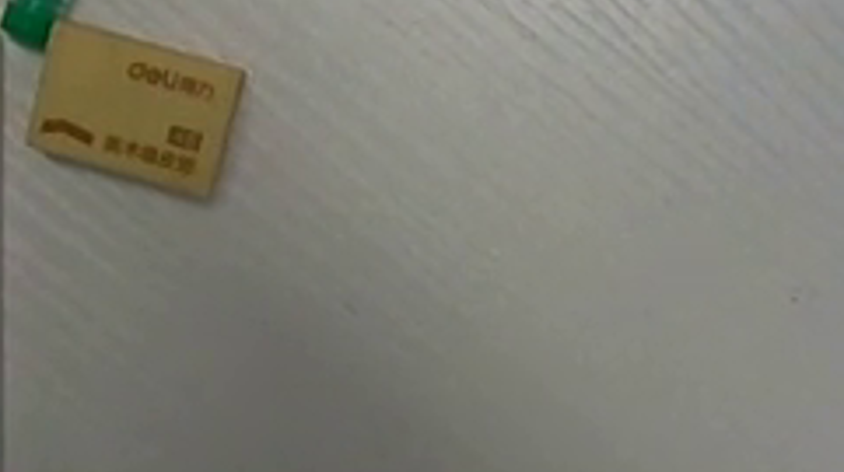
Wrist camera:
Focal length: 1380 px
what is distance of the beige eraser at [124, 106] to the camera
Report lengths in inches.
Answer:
I'd estimate 9.0 in.
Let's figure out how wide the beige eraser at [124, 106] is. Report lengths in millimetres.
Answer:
The beige eraser at [124, 106]: about 21 mm.
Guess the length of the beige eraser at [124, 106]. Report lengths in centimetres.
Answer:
Around 3.2 cm, longest side.
